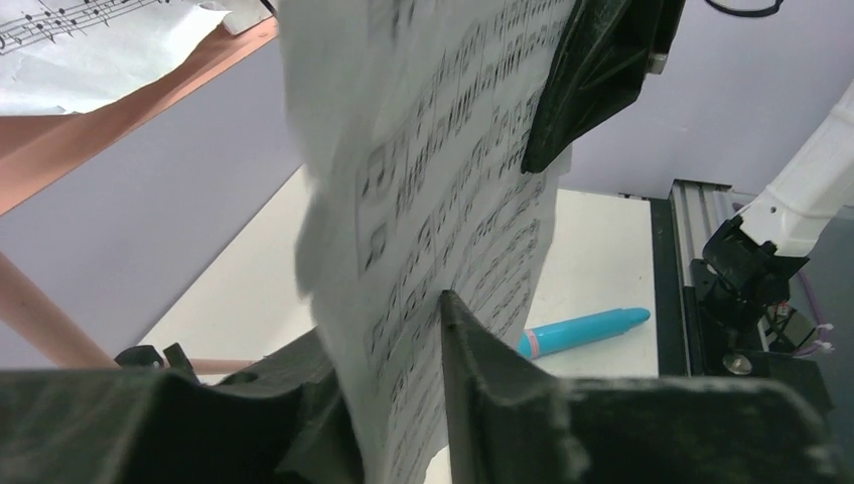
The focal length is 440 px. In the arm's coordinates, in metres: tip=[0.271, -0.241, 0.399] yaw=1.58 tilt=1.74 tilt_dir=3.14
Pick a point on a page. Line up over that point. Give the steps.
Page: pixel (443, 201)
Where the gripper would land: below the image
Gap right in the image ≈ 0.014 m
Gap up in the image ≈ 0.004 m
Image right, in the arm's axes = (cos(yaw), sin(yaw)) = (cos(1.58), sin(1.58)) = (-0.009, 1.000)
Image up, in the arm's axes = (-sin(yaw), cos(yaw)) = (-1.000, -0.009)
Move = gap right × image right + gap up × image up = 0.014 × (-0.009, 1.000) + 0.004 × (-1.000, -0.009) = (-0.004, 0.014) m
Target = tip + move = (0.271, -0.241) + (-0.004, 0.014) = (0.267, -0.227) m
Distance to move = √((-0.004)² + 0.014²) = 0.015 m
Lined up already (within 0.02 m)? 0.015 < 0.02, so yes
